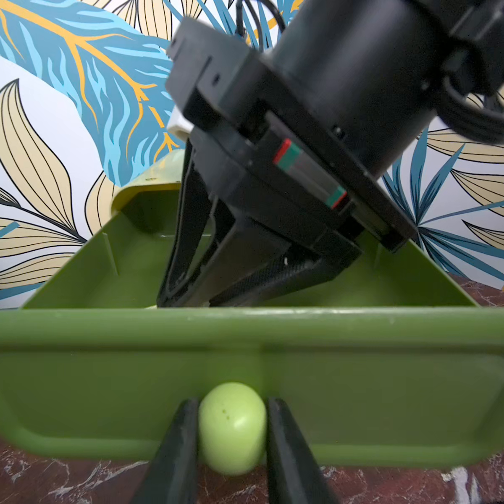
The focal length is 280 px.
Query: the pale green knob, width
A rough figure will do. Don't use digits.
Result: Nineteen millimetres
Query: Estimate depth: the pale green knob. A rough figure will do. Don't use digits.
Result: Seventy-nine millimetres
